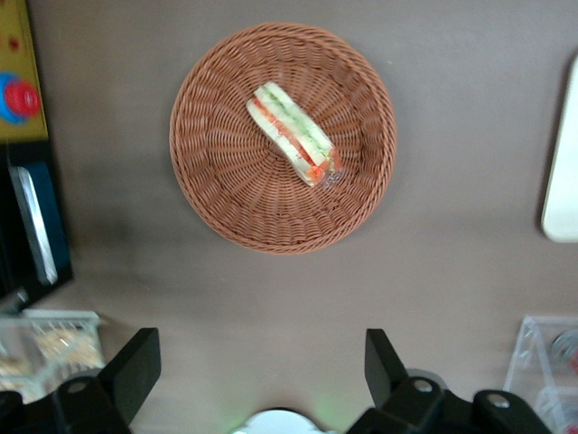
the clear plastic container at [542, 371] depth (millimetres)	597
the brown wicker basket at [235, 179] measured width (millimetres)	289
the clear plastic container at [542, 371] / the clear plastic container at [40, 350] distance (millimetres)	877
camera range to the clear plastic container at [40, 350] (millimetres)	619
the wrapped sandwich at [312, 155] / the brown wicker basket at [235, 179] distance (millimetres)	162
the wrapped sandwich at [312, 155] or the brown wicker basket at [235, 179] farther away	brown wicker basket
